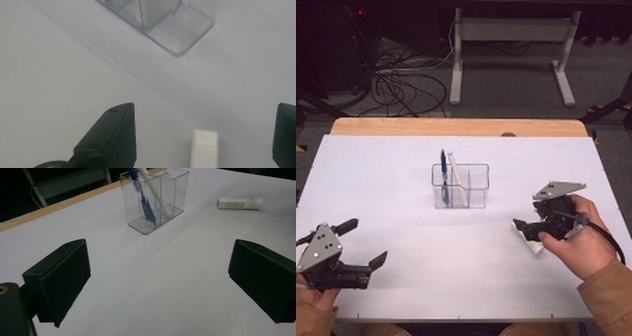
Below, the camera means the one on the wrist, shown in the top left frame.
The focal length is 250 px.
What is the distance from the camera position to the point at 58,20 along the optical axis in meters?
0.264

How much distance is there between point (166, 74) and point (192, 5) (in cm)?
6.4

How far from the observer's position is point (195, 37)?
236 millimetres

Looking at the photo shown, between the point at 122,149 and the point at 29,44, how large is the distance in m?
0.204

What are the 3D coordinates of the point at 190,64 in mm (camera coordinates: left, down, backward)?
(-39, -18, -227)

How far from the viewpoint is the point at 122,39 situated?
0.247 meters

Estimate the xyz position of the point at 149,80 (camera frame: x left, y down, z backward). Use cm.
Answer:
(-0.2, -0.3, -22.2)

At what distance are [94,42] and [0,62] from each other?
83mm

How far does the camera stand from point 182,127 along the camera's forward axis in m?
0.198

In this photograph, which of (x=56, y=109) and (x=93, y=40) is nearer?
(x=56, y=109)

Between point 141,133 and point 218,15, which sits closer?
point 141,133

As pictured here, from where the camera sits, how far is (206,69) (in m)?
0.224

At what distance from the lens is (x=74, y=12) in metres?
0.268

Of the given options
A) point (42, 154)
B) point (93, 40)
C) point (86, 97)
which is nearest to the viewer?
point (42, 154)

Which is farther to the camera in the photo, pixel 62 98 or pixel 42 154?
pixel 62 98

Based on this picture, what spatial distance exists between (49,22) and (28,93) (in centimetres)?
7.8

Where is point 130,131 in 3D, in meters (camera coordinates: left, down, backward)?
(0.006, 0.017, -0.091)

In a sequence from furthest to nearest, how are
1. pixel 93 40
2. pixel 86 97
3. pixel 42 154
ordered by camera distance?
pixel 93 40 > pixel 86 97 > pixel 42 154

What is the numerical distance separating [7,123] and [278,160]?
20.1cm

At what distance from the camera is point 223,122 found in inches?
7.76

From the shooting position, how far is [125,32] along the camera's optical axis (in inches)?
9.87

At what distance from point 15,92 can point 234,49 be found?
19.6 cm

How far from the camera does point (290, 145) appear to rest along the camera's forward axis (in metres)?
0.080
